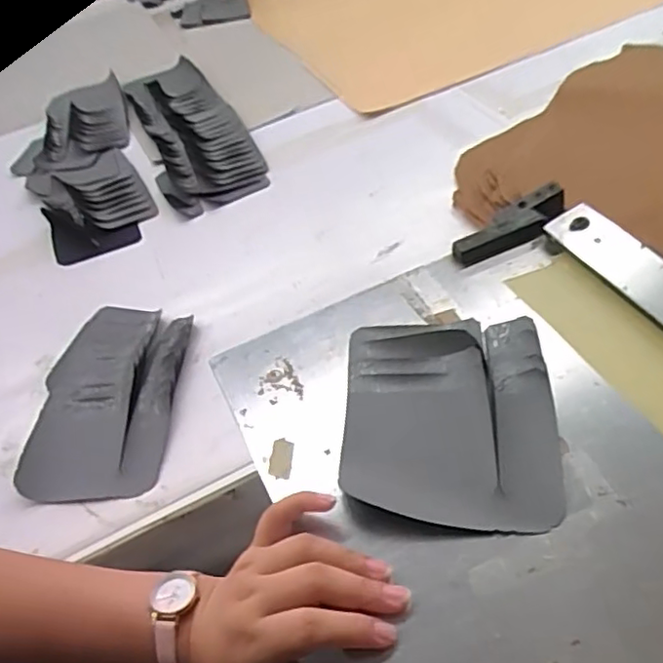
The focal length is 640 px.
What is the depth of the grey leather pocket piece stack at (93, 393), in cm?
62.5
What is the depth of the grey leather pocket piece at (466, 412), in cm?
40.4
